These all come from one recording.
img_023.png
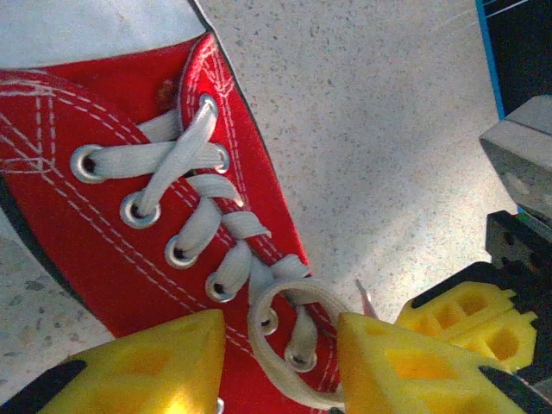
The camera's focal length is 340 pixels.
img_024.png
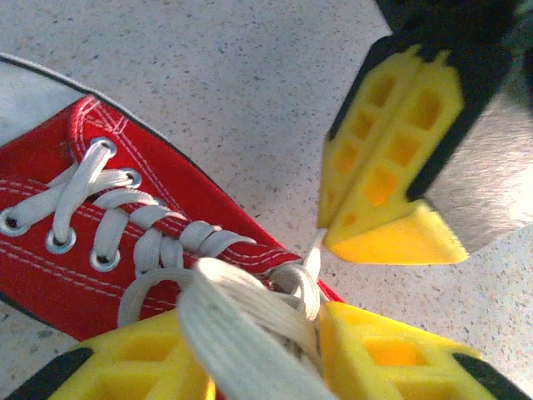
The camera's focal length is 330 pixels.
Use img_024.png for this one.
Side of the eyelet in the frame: left.
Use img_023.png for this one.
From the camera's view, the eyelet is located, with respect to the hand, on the left.
